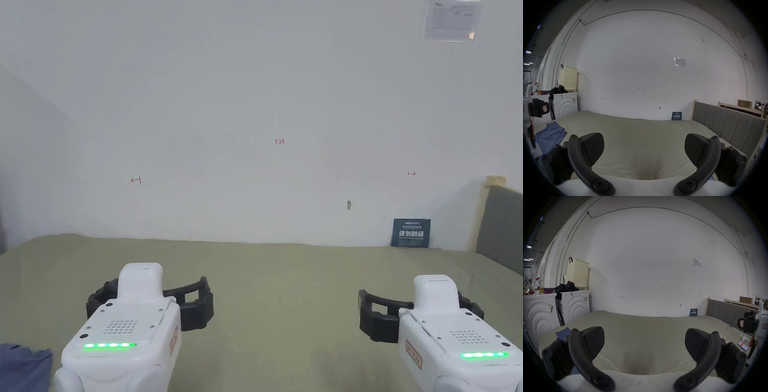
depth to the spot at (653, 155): 14.8 inches
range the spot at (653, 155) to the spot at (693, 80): 49.6 inches
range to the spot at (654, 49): 41.2 inches
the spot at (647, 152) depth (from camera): 15.9 inches
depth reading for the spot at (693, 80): 42.5 inches
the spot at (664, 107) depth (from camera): 44.0 inches
